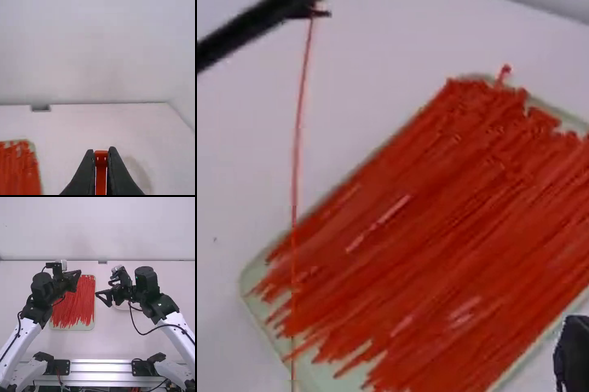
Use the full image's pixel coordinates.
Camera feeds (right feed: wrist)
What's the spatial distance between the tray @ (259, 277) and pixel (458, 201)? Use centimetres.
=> Close to 22.7 centimetres.
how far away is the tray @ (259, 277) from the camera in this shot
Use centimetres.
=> Its depth is about 50.9 centimetres.
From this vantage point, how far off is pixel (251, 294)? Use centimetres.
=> About 50.0 centimetres from the camera.
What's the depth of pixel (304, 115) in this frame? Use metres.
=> Somewhere near 0.633 metres.
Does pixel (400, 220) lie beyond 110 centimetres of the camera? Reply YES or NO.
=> NO
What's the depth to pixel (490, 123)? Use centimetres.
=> It's roughly 52.1 centimetres from the lens.
